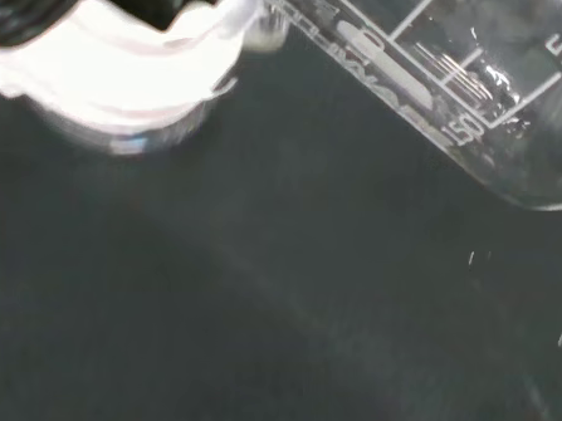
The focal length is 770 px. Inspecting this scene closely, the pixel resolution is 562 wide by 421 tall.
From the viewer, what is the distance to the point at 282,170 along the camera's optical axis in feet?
0.834

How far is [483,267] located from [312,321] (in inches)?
2.54

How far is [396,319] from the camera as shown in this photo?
251 millimetres

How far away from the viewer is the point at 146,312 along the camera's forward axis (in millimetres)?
233

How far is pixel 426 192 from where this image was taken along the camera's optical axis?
0.870 feet

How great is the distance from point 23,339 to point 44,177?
0.048m

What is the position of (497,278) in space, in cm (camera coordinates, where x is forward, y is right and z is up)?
(26.4, 7.4, -2.3)

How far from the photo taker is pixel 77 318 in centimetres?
22.8

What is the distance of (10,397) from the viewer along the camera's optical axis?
0.219m

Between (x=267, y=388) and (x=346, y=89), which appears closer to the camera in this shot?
(x=267, y=388)

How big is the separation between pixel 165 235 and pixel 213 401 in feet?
0.171

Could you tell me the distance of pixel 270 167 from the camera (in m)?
0.253

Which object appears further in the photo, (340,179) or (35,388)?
(340,179)

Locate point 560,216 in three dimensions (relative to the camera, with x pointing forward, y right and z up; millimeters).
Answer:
(275, 101, -2)

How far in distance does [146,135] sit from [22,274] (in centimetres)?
5.6

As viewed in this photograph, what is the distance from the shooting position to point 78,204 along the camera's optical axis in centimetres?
23.6

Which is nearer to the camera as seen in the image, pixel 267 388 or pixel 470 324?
pixel 267 388
